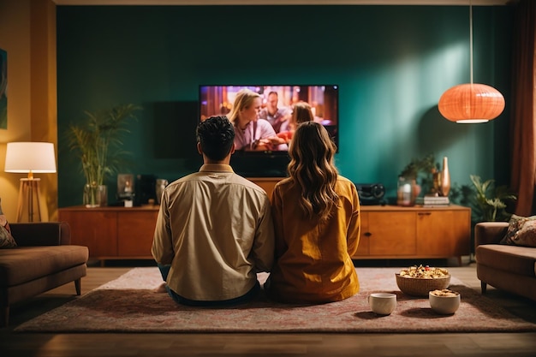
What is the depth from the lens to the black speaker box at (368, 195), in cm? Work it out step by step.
Opposite edges: (356, 190), (385, 190)
Physical span parallel to the image plane ≈ 27.3 cm
Apparent span = 385 − 356 = 29 px
Focal length ≈ 560 px
Depth = focal length × physical span ÷ apparent span = 560 × 27.3 ÷ 29 = 527.2 cm
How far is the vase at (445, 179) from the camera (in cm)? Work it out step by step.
Opposite edges: (445, 156), (445, 196)
Physical span parallel to the image plane ≈ 37.7 cm
Apparent span = 196 − 156 = 40 px
Depth = focal length × physical span ÷ apparent span = 560 × 37.7 ÷ 40 = 527.8 cm
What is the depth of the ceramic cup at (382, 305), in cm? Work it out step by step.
Opposite edges: (368, 303), (396, 303)
Physical span parallel to the image plane ≈ 14.7 cm
Apparent span = 396 − 368 = 28 px
Depth = focal length × physical span ÷ apparent span = 560 × 14.7 ÷ 28 = 294.0 cm
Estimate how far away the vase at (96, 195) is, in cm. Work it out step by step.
Opposite edges: (83, 195), (107, 195)
Physical span parallel to the image plane ≈ 22.5 cm
Apparent span = 107 − 83 = 24 px
Depth = focal length × physical span ÷ apparent span = 560 × 22.5 ÷ 24 = 525.0 cm
